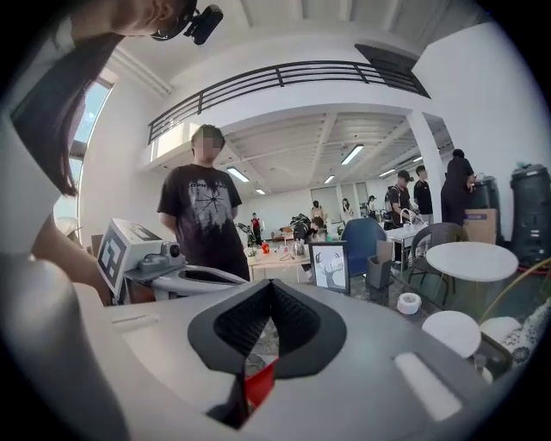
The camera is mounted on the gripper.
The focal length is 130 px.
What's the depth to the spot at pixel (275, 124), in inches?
About 80.8 in.

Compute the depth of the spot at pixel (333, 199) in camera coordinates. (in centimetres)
Estimated at 498.1 cm.

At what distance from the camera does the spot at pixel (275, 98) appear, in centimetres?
I'd estimate 144.3 cm.

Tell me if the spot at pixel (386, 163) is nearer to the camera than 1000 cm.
Yes

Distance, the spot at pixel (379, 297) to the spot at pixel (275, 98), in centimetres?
approx 224.6 cm

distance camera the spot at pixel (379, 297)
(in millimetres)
It's 329 mm away.

